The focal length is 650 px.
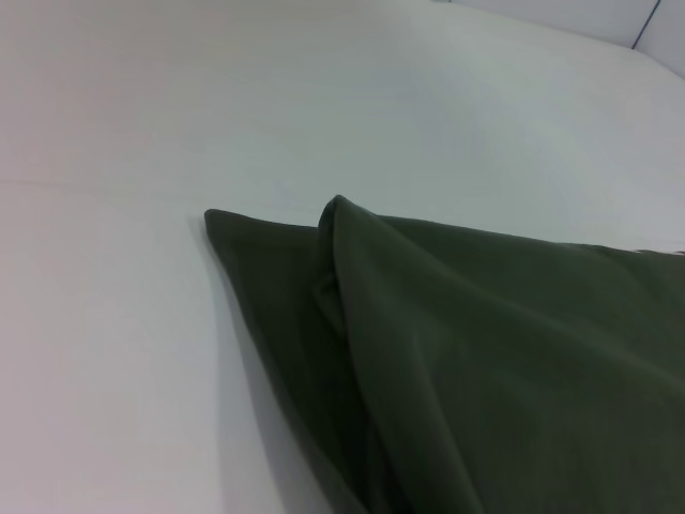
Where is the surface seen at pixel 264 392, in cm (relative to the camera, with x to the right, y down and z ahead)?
(-2.8, 5.2, 25.7)

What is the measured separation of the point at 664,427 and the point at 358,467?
0.527 ft

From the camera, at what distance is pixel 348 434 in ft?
0.816

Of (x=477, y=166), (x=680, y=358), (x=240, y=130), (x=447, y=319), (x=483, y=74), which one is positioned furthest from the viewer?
(x=483, y=74)

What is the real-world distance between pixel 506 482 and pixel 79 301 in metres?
0.184

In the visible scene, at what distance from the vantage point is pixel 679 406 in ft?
1.062

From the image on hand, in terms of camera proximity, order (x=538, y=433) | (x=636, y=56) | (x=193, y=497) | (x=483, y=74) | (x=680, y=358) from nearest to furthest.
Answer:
(x=193, y=497), (x=538, y=433), (x=680, y=358), (x=483, y=74), (x=636, y=56)

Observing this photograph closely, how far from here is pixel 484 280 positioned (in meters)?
0.366

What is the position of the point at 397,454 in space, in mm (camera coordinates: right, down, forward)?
(23, 72, 245)

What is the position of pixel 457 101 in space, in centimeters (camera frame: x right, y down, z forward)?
(11.5, -15.1, 61.7)

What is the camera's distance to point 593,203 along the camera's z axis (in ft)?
1.690

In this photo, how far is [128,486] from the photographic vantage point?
0.209 metres

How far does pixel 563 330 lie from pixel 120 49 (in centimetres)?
36.4

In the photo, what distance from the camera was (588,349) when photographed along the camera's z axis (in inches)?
13.21

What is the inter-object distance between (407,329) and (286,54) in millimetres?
363

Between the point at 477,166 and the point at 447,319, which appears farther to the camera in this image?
the point at 477,166

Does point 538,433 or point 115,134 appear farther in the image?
point 115,134

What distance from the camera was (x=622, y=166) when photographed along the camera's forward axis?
60.8 centimetres

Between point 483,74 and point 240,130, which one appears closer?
point 240,130

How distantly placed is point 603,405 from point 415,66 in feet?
1.473

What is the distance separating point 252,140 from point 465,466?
0.259 m

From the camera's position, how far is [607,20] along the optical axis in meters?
1.060

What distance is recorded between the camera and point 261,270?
0.316 m
